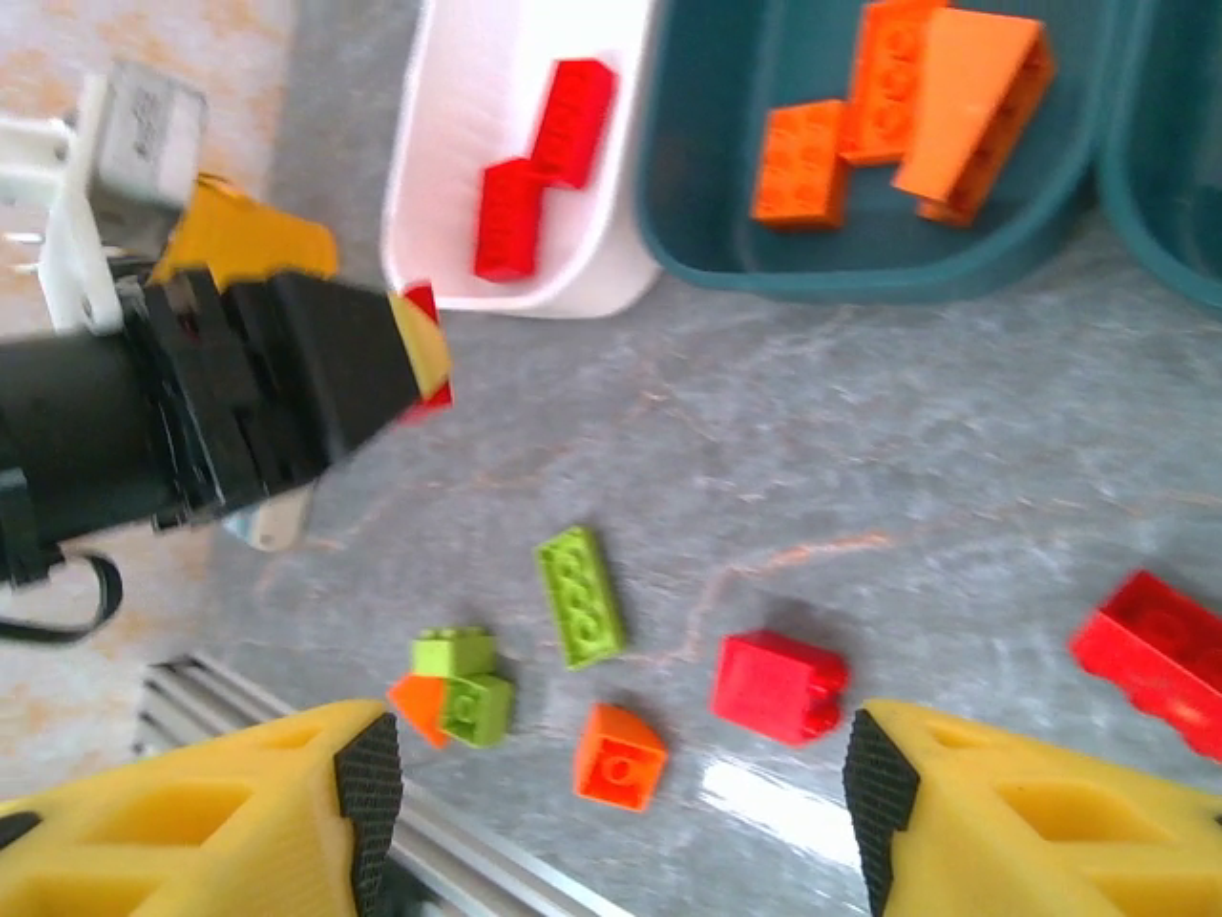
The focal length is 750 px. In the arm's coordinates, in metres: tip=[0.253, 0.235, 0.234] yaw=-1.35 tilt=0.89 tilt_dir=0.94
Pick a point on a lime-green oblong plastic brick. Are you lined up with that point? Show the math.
Lime-green oblong plastic brick: at (583, 610)
Going straight down, the gripper lands at: (1010, 633)
Error right in the image ≈ -0.186 m
Error up in the image ≈ 0.005 m
Image right, in the arm's axes = (cos(yaw), sin(yaw)) = (cos(-1.35), sin(-1.35)) = (0.219, -0.976)
Image up, in the arm's axes = (-sin(yaw), cos(yaw)) = (0.976, 0.219)
Move = error right × image right + error up × image up = -0.186 × (0.219, -0.976) + 0.005 × (0.976, 0.219) = (-0.036, 0.183) m
New position = tip + move = (0.253, 0.235) + (-0.036, 0.183) = (0.217, 0.418) m
Distance to move = √((-0.036)² + 0.183²) = 0.187 m
Lined up (within 0.02 m)? 0.187 ≥ 0.02, so no
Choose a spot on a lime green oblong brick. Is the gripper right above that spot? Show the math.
Lime green oblong brick: at (478, 702)
Going straight down, the gripper lands at: (1010, 633)
Error right in the image ≈ -0.253 m
Error up in the image ≈ -0.043 m
Image right, in the arm's axes = (cos(yaw), sin(yaw)) = (cos(-1.35), sin(-1.35)) = (0.219, -0.976)
Image up, in the arm's axes = (-sin(yaw), cos(yaw)) = (0.976, 0.219)
Move = error right × image right + error up × image up = -0.253 × (0.219, -0.976) + (-0.043) × (0.976, 0.219) = (-0.097, 0.238) m
New position = tip + move = (0.253, 0.235) + (-0.097, 0.238) = (0.156, 0.473) m
Distance to move = √((-0.097)² + 0.238²) = 0.257 m
Lined up (within 0.02 m)? 0.257 ≥ 0.02, so no
